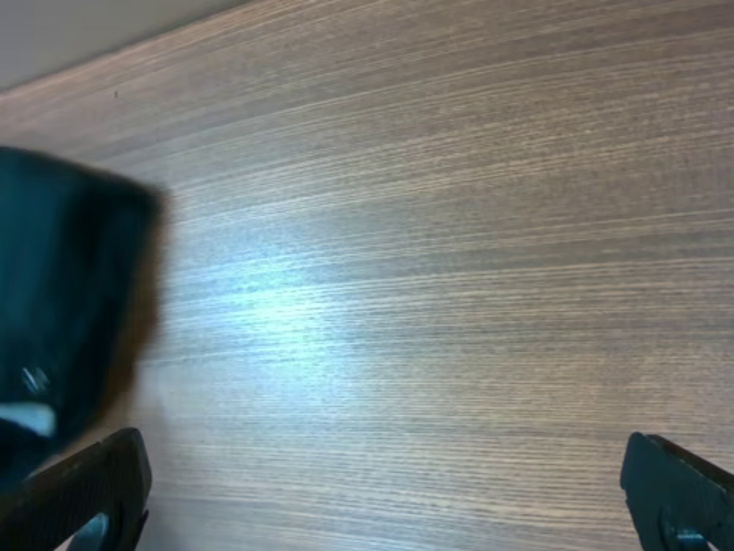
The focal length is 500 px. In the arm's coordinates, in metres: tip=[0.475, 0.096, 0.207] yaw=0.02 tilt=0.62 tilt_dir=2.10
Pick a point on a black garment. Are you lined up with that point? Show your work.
Black garment: pixel (35, 222)
Where the gripper would land if lowered vertically: (515, 367)
Error right in the image ≈ -0.350 m
Error up in the image ≈ 0.101 m
Image right, in the arm's axes = (cos(yaw), sin(yaw)) = (cos(0.02), sin(0.02)) = (1.000, 0.020)
Image up, in the arm's axes = (-sin(yaw), cos(yaw)) = (-0.020, 1.000)
Move = error right * image right + error up * image up = -0.350 * (1.000, 0.020) + 0.101 * (-0.020, 1.000) = (-0.352, 0.094) m
New position = tip + move = (0.475, 0.096) + (-0.352, 0.094) = (0.123, 0.190) m
Distance to move = sqrt((-0.352)^2 + 0.094^2) = 0.364 m
Lined up (within 0.02 m)? 0.364 >= 0.02, so no
